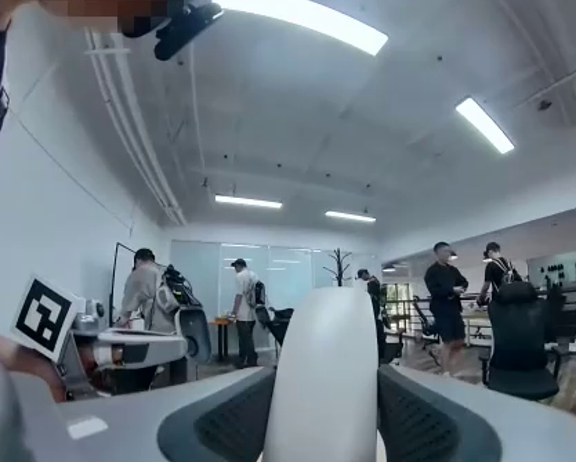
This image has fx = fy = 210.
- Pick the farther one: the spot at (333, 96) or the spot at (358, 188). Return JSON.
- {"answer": "spot at (358, 188)"}
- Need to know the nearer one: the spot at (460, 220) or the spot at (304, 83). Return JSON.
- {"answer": "spot at (304, 83)"}
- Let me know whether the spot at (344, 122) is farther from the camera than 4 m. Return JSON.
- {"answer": false}
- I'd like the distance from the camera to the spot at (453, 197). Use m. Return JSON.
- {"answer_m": 3.56}
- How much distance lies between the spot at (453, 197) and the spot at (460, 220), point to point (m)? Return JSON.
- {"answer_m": 0.55}
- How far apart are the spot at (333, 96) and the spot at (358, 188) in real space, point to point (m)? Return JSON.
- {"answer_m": 2.48}
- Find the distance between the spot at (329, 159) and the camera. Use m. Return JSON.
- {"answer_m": 3.98}
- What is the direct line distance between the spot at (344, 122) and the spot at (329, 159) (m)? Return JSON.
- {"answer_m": 0.97}
